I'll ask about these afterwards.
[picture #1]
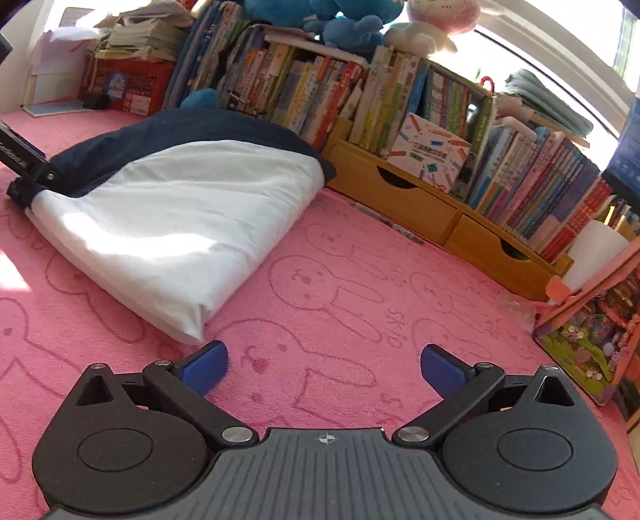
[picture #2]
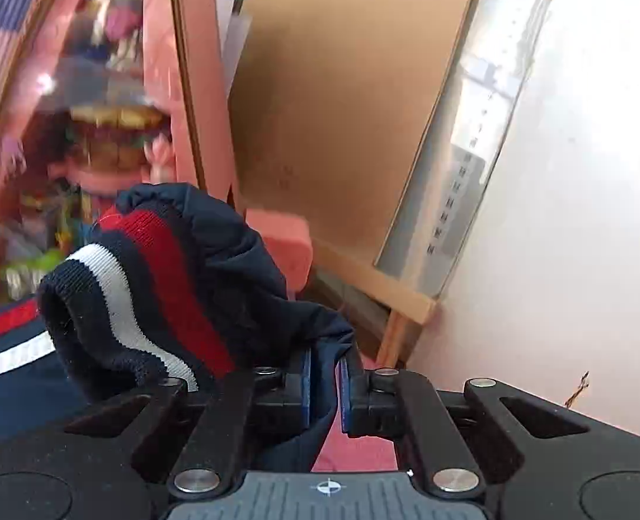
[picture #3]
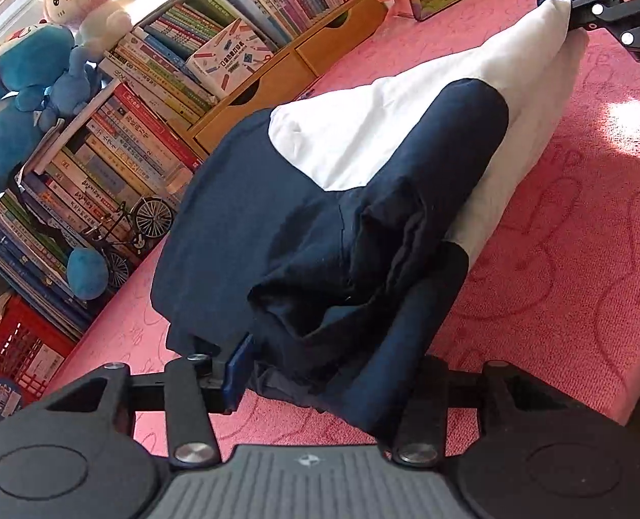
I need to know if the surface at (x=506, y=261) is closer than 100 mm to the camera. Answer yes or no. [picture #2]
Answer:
No.
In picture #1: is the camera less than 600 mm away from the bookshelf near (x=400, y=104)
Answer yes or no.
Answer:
Yes.
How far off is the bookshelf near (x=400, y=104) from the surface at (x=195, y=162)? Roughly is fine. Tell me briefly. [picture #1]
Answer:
About 392 mm.
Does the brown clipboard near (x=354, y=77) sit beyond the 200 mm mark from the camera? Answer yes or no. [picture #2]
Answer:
Yes.
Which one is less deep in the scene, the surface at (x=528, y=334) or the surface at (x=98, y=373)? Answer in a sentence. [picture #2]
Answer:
That's the surface at (x=98, y=373).
